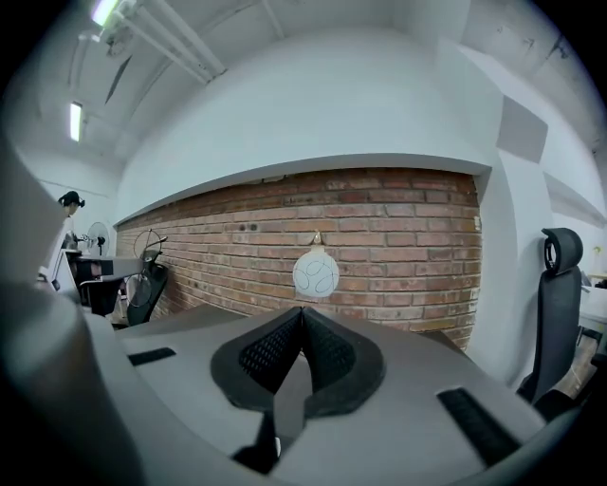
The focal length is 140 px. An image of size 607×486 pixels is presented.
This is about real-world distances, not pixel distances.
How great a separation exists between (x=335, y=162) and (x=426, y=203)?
405mm

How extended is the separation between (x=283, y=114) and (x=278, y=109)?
0.05m

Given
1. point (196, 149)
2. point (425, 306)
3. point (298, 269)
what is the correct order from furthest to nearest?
point (196, 149) > point (425, 306) > point (298, 269)

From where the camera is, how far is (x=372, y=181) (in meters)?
0.54

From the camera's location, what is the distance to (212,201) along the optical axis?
76.7 cm

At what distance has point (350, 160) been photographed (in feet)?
1.54

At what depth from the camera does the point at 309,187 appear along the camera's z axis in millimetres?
607

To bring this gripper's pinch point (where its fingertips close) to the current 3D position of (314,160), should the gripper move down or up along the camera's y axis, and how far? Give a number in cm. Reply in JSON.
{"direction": "up", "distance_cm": 34.3}

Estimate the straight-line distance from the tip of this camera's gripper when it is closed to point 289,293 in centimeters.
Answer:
52.4

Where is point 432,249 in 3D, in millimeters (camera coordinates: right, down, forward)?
(503, 34, 453)

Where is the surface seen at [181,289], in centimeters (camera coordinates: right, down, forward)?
(-89.2, 35.8, 81.4)

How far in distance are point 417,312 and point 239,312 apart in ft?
2.70

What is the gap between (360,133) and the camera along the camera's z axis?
420mm

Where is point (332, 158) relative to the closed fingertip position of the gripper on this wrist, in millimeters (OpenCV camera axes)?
(103, -344, 354)

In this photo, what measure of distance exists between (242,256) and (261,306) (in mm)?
257

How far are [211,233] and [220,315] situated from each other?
0.46 m

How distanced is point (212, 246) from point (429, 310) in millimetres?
1102

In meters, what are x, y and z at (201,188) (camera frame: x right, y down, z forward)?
(-0.580, -0.291, 0.674)

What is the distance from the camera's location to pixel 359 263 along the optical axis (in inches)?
20.88

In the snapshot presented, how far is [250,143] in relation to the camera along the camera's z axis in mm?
543

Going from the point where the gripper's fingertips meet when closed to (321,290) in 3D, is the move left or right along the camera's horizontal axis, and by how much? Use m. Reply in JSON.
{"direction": "right", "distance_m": 0.047}

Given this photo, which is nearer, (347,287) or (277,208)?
(347,287)

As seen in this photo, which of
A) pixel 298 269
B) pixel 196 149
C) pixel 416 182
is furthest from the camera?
pixel 196 149

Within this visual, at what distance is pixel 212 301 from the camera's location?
28.20 inches

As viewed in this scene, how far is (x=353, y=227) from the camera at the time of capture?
547 mm

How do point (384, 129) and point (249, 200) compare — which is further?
point (249, 200)

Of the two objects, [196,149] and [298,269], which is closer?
[298,269]
